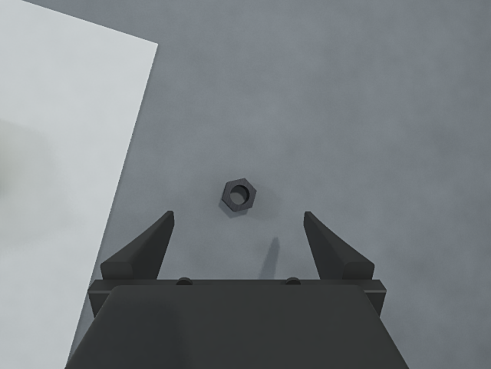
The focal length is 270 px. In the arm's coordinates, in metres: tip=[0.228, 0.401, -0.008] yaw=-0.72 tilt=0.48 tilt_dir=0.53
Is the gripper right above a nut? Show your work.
Nut: at (248, 193)
Spot straight below the gripper: (231, 215)
Offset right in the image ≈ 0.010 m
Offset up in the image ≈ 0.014 m
Image right, in the arm's axes = (cos(yaw), sin(yaw)) = (cos(-0.72), sin(-0.72)) = (0.752, -0.659)
Image up, in the arm's axes = (-sin(yaw), cos(yaw)) = (0.659, 0.752)
Move = offset right * image right + offset up * image up = 0.010 * (0.752, -0.659) + 0.014 * (0.659, 0.752) = (0.017, 0.004) m
Goal = tip + move = (0.228, 0.401) + (0.017, 0.004) = (0.245, 0.405) m
Distance to move = sqrt(0.017^2 + 0.004^2) = 0.017 m
Lined up (within 0.02 m)? 0.017 < 0.02, so yes
